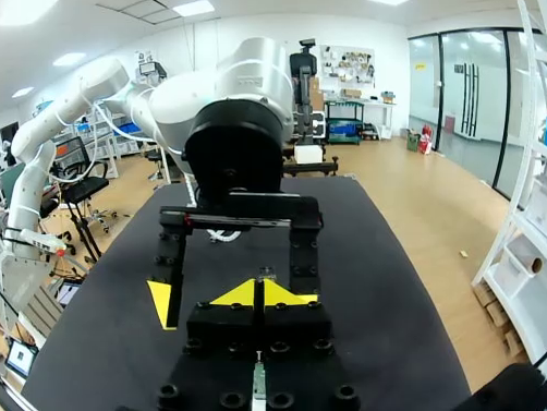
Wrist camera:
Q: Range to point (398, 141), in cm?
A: about 374.0cm
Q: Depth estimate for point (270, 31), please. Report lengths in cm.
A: about 295.6cm
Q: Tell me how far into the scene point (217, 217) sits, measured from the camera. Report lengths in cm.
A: about 18.7cm
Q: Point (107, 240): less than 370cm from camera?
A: yes
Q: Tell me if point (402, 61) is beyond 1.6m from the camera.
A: yes
